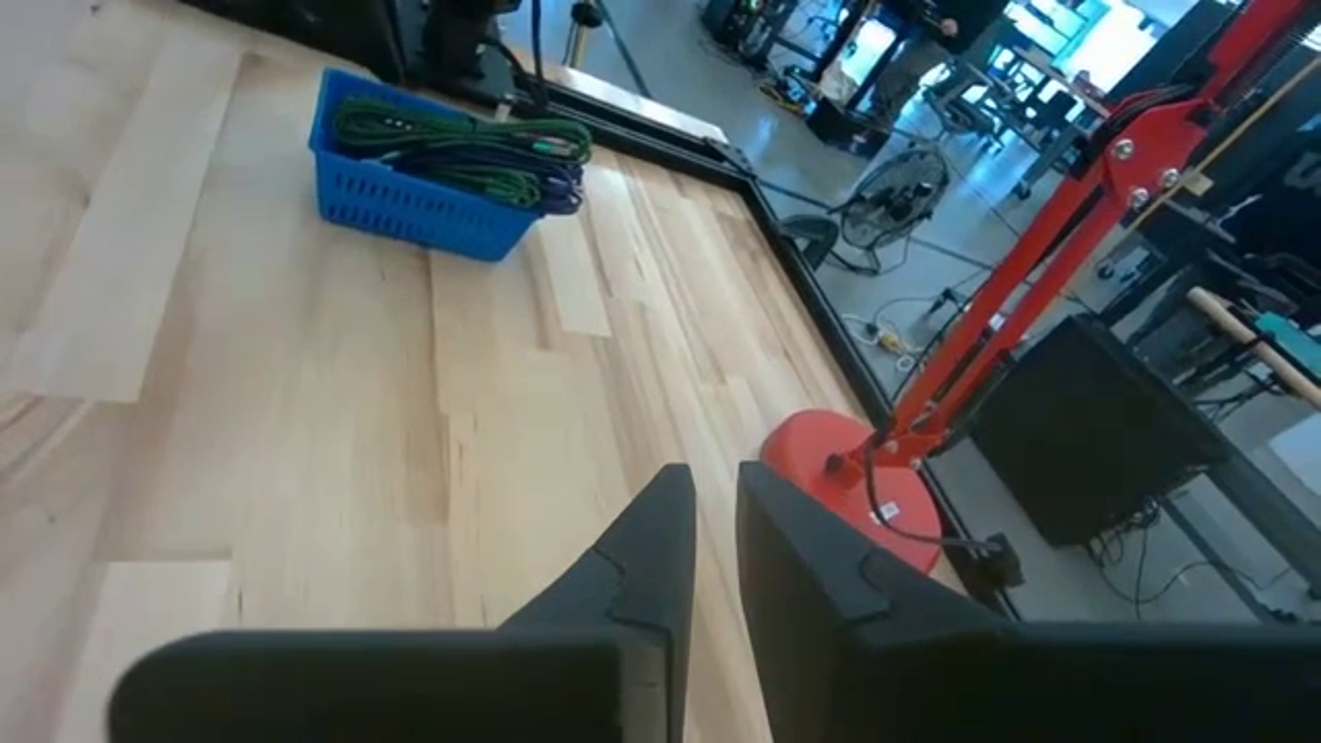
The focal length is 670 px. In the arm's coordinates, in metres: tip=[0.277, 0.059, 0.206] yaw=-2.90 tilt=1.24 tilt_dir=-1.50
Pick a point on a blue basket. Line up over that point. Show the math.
Blue basket: pixel (374, 199)
Spot straight below the gripper: below the image
Offset right in the image ≈ -0.121 m
Offset up in the image ≈ 0.319 m
Image right, in the arm's axes = (cos(yaw), sin(yaw)) = (cos(-2.90), sin(-2.90)) = (-0.971, -0.239)
Image up, in the arm's axes = (-sin(yaw), cos(yaw)) = (0.239, -0.971)
Move = offset right × image right + offset up × image up = -0.121 × (-0.971, -0.239) + 0.319 × (0.239, -0.971) = (0.194, -0.281) m
Target = tip + move = (0.277, 0.059) + (0.194, -0.281) = (0.471, -0.222) m
Length of the move = √(0.194² + (-0.281)²) = 0.341 m
Already lined up (within 0.02 m)? 0.341 ≥ 0.02, so no
